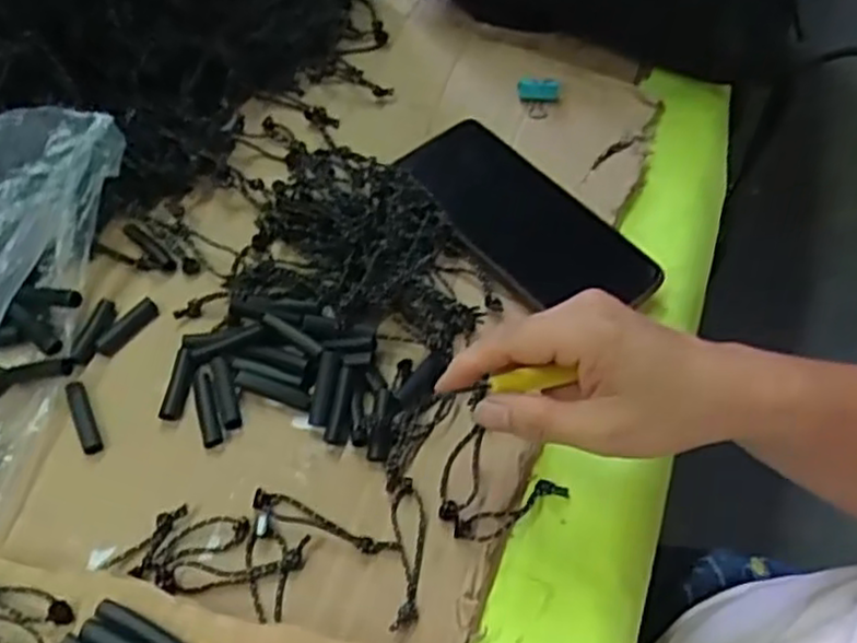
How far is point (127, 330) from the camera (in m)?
0.403
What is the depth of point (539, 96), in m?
0.517
